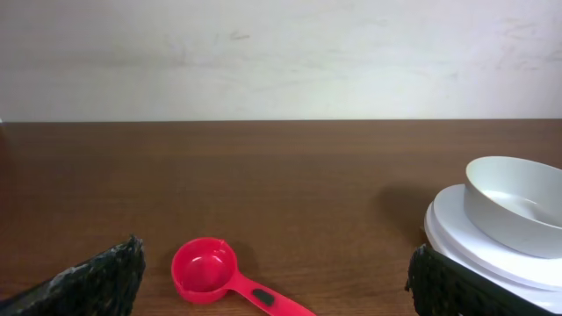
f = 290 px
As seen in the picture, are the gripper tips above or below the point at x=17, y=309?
In the picture, the gripper tips are above the point at x=17, y=309.
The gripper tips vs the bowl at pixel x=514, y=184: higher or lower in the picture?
In the picture, the gripper tips appear lower than the bowl at pixel x=514, y=184.
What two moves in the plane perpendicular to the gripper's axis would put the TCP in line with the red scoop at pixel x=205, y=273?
Aligning the claw with the red scoop at pixel x=205, y=273 in the gripper's own frame takes 7.4 cm left and 15.2 cm down.
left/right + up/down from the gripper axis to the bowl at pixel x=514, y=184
The in-plane displacement from the gripper axis to the bowl at pixel x=514, y=184 amounts to 26.8 cm right and 9.8 cm down.
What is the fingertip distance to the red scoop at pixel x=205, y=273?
Distance from the claw tips to the red scoop at pixel x=205, y=273 is estimated at 21.3 cm.
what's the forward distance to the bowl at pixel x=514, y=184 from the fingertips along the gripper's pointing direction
The fingertips would draw even with the bowl at pixel x=514, y=184 after a forward move of 20.8 cm.
